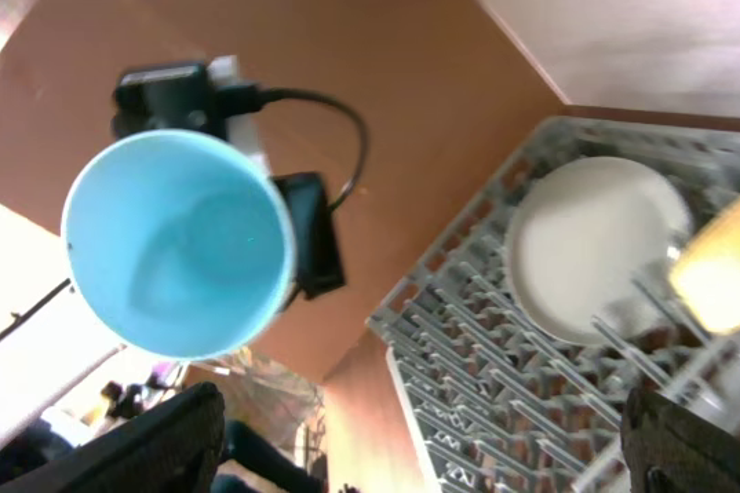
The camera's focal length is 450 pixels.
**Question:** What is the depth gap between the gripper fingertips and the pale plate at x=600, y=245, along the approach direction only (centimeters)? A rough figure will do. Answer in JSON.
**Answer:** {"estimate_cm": 34}

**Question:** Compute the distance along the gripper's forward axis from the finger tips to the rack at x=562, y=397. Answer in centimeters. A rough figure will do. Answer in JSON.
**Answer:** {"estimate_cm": 30}

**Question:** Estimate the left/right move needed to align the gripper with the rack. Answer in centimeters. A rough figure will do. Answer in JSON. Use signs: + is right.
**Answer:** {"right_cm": 15}

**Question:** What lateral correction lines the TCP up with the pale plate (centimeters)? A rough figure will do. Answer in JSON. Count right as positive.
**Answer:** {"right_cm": 18}

